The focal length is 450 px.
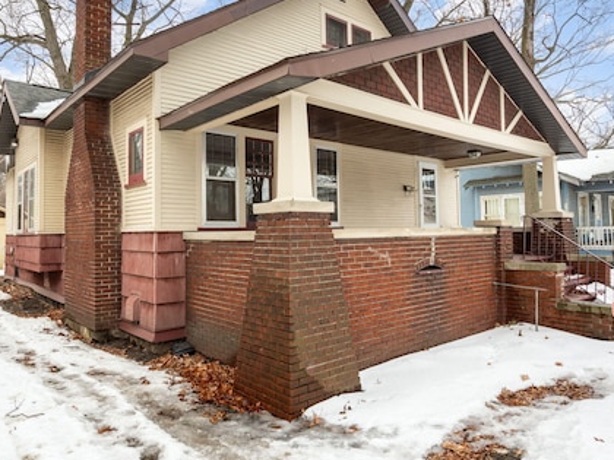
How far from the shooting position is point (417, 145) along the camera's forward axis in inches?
385

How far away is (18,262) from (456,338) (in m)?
11.6

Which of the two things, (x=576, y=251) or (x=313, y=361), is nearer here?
(x=313, y=361)

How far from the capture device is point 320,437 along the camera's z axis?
4128 millimetres

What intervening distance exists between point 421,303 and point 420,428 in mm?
2625

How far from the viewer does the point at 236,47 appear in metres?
7.66

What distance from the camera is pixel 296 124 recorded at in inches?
192

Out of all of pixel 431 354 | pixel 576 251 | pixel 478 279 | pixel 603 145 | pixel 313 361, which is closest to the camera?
pixel 313 361

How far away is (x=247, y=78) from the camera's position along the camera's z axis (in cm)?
487

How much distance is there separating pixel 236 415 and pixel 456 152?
26.9ft

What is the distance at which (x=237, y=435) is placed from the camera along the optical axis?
13.8 feet

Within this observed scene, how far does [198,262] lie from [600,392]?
209 inches

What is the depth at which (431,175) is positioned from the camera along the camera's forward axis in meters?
11.7

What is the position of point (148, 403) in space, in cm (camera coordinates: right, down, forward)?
(-173, 189, 492)

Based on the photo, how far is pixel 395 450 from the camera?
3840 millimetres

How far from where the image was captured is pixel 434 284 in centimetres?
687

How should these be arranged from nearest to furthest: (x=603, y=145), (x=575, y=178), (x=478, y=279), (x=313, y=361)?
(x=313, y=361) < (x=478, y=279) < (x=575, y=178) < (x=603, y=145)

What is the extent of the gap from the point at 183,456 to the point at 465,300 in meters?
5.17

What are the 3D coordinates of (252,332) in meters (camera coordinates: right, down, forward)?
(-0.61, 1.13, 5.00)

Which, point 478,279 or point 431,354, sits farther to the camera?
point 478,279

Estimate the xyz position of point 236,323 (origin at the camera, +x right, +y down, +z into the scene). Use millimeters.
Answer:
(-928, 1211, 5860)

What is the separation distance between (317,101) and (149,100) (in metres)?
3.04

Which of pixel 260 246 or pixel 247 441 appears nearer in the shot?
pixel 247 441
